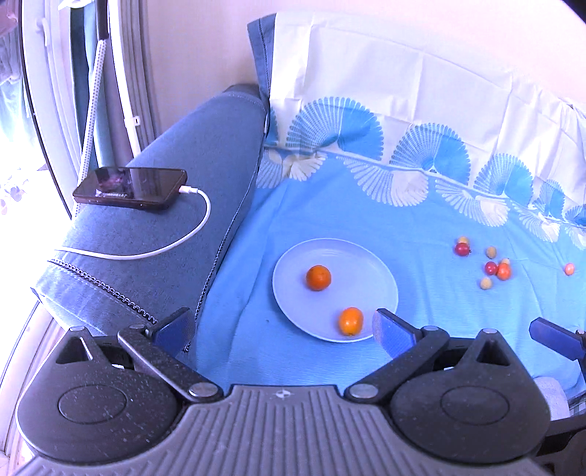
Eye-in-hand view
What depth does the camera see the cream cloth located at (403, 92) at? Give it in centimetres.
58.6 centimeters
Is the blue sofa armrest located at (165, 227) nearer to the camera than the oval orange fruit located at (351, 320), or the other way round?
the blue sofa armrest
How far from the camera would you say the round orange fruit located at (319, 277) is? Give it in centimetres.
40.3 centimeters
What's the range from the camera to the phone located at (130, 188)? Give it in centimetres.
29.4 centimeters
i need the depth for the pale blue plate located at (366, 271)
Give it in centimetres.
44.1 centimeters
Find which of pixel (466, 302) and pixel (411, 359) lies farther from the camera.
pixel (466, 302)
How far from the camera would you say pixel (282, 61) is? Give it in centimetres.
58.6 centimeters
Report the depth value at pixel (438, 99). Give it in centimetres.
58.1 centimeters
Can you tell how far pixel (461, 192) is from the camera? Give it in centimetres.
65.9 centimeters
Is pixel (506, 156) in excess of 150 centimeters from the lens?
no
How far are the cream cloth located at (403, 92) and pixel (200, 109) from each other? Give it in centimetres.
51.7 centimeters
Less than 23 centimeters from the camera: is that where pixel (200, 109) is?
no
